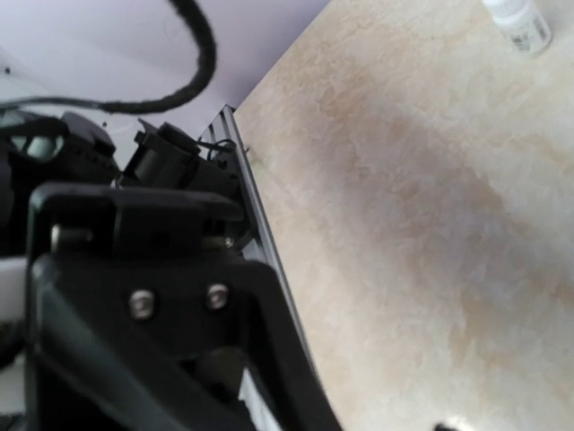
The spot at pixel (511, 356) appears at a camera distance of 24 centimeters.
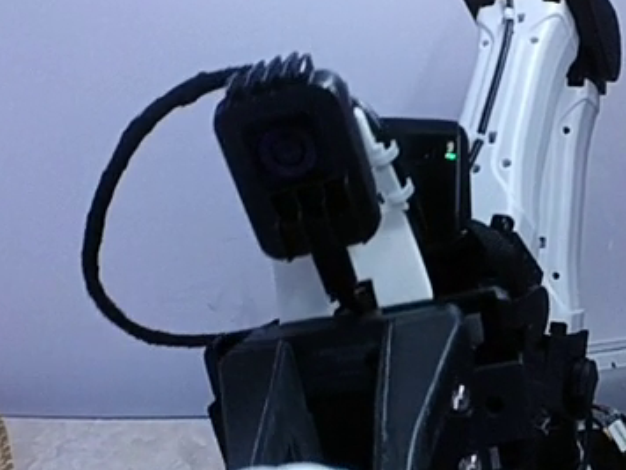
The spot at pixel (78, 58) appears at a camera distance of 66 centimeters.
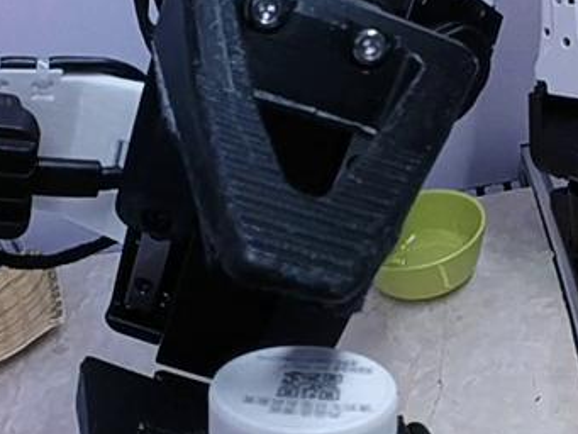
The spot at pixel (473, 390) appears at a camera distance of 38 centimeters.
